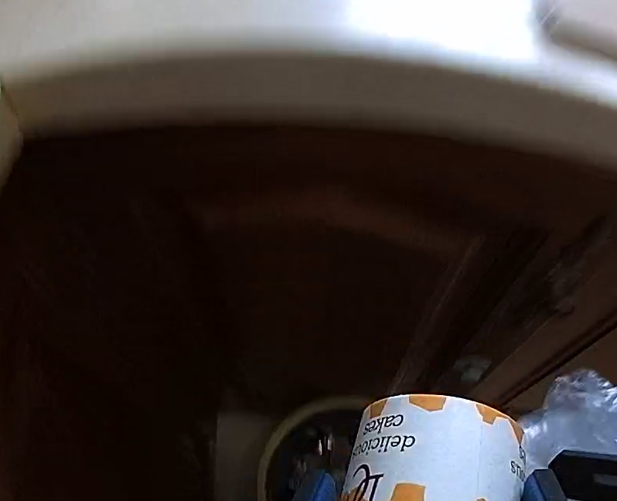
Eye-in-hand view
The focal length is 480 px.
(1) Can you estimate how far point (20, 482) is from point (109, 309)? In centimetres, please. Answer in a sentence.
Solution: The distance from point (109, 309) to point (20, 482) is 16.4cm.
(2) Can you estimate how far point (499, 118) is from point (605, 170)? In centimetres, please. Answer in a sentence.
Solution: The distance from point (605, 170) to point (499, 118) is 6.6cm.
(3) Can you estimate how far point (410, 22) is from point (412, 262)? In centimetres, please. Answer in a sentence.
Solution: The distance from point (412, 262) to point (410, 22) is 17.3cm.
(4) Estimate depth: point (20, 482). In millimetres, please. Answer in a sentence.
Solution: The z-distance from the camera to point (20, 482) is 220mm.
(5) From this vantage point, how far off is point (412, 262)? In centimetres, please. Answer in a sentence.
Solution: Point (412, 262) appears at a camera distance of 32.0cm.
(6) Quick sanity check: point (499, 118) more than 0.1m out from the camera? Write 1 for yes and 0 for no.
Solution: 1
